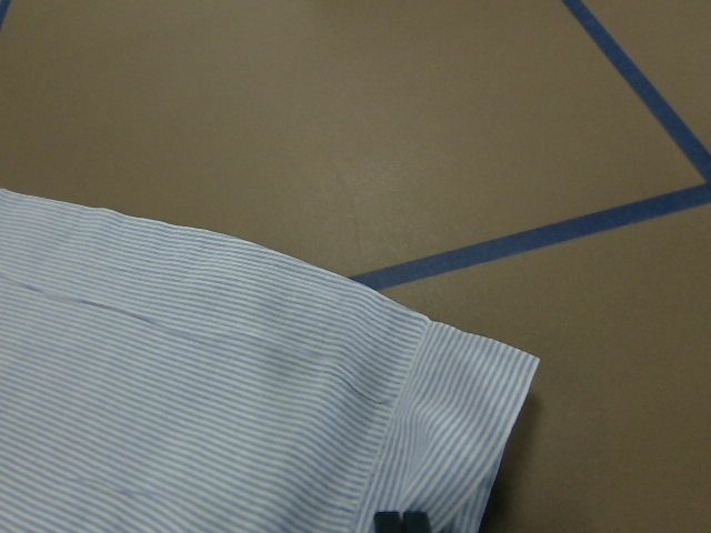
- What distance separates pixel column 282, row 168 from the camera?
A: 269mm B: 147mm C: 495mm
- A
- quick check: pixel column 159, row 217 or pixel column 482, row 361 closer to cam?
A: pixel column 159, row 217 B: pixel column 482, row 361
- B
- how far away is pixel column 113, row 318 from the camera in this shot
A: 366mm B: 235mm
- B
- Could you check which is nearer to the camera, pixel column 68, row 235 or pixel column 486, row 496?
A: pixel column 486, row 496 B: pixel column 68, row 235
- A
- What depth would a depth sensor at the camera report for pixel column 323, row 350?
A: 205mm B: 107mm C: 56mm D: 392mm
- A
